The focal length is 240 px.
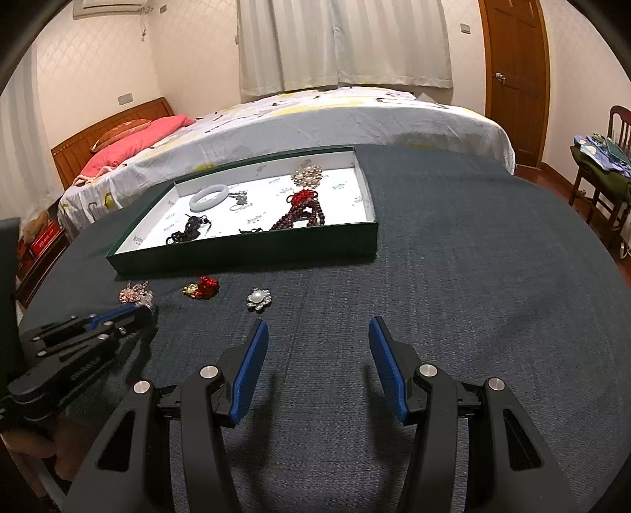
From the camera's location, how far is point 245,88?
5.073ft

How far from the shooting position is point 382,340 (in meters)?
0.10

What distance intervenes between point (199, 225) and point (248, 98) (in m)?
1.93

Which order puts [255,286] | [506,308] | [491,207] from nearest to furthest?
[506,308], [255,286], [491,207]

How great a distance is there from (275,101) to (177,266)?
1.33 metres

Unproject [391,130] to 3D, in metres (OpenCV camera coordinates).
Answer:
(0.170, -0.316, 0.486)

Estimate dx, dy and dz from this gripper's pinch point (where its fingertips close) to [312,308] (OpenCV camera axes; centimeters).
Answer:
(-0.6, -0.4, 4.9)

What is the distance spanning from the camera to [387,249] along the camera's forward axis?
8.42 inches

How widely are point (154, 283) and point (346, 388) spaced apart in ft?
0.74

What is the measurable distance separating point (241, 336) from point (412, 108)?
1.894 ft

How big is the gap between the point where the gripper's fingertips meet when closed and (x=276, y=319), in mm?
57

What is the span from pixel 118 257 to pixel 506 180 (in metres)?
0.58

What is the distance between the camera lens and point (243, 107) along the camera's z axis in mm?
1268

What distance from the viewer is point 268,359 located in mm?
152

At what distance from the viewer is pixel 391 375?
79 mm

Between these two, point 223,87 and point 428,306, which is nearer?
point 428,306

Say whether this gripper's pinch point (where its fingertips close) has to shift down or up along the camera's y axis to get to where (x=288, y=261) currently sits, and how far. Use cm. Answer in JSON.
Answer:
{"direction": "up", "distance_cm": 4.0}

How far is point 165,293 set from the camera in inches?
8.29

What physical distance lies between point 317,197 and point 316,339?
0.624ft

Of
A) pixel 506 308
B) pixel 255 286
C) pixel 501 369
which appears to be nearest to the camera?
pixel 501 369

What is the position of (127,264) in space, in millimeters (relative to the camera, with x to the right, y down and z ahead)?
(-235, 0, 229)

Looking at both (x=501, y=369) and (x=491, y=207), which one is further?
(x=491, y=207)

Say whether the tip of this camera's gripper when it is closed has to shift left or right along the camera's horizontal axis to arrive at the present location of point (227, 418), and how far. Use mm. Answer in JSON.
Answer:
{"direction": "left", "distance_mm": 29}

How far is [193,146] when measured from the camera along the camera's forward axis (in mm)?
577

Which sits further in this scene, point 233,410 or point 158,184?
point 158,184

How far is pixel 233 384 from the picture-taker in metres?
0.07

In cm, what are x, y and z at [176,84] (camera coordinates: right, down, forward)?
(-134.0, -170.1, 149.6)
